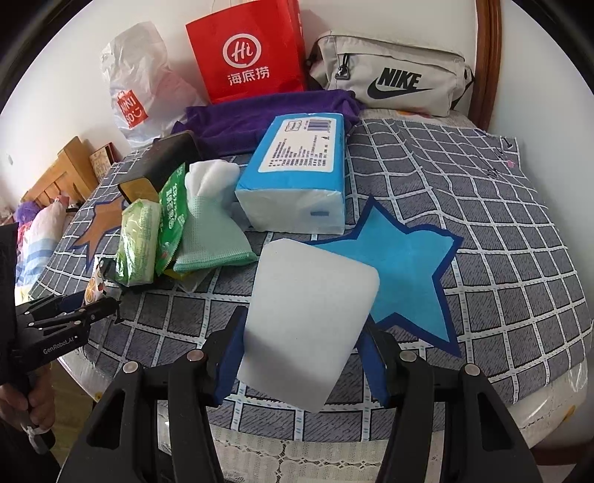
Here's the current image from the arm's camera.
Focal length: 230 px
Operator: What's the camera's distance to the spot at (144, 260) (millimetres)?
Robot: around 161 millimetres
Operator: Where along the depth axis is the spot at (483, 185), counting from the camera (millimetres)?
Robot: around 224 millimetres
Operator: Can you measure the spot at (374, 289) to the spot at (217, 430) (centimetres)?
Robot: around 14.6 centimetres
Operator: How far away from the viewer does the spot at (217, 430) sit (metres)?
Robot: around 0.118 metres
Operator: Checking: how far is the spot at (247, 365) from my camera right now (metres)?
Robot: around 0.104 metres
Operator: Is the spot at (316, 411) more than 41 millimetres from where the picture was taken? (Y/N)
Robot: Y
